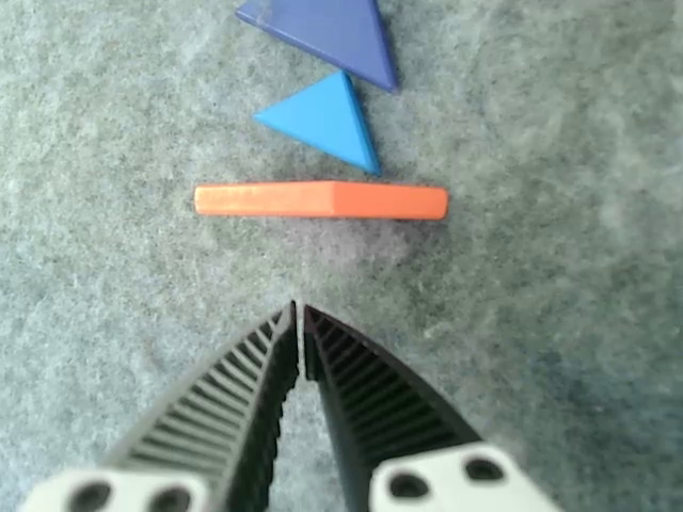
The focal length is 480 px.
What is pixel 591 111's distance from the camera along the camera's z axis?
5.68 inches

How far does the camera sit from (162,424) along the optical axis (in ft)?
0.30

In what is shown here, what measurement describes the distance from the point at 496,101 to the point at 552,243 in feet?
0.16

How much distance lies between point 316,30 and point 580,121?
0.300 feet

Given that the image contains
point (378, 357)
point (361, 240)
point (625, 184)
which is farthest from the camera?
point (361, 240)

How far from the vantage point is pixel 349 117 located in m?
0.16

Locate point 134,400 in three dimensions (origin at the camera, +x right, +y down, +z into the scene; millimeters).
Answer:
(-86, 58, 202)

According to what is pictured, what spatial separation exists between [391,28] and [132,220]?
129 millimetres

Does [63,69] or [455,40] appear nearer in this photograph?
[455,40]

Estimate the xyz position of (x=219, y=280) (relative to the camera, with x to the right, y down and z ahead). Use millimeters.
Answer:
(-47, 8, 189)

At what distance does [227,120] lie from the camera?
0.625 ft

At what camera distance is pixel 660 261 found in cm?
13.7

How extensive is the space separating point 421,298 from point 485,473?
0.280 feet

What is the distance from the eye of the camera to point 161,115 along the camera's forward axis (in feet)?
0.66

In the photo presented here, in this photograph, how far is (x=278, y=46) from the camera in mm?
184

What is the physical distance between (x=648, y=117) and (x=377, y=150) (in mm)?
81

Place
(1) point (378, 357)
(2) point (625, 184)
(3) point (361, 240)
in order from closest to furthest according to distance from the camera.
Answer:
1. (1) point (378, 357)
2. (2) point (625, 184)
3. (3) point (361, 240)

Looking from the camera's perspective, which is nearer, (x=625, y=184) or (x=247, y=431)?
(x=247, y=431)

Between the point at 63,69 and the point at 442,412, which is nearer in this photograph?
the point at 442,412

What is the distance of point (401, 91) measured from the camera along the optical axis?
0.17 meters

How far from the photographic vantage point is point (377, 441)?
0.09m

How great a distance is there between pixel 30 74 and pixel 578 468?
0.907ft

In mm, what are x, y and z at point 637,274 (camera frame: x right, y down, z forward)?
(85, 4, 139)
